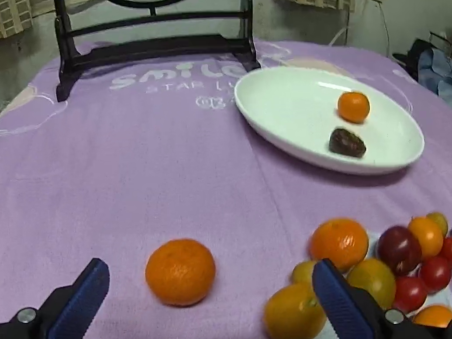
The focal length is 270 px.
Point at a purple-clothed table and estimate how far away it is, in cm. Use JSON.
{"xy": [79, 170], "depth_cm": 25.1}
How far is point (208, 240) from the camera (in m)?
0.197
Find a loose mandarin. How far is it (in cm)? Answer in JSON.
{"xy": [180, 272], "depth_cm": 14.7}
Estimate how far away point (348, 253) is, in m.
0.157
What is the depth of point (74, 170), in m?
0.252
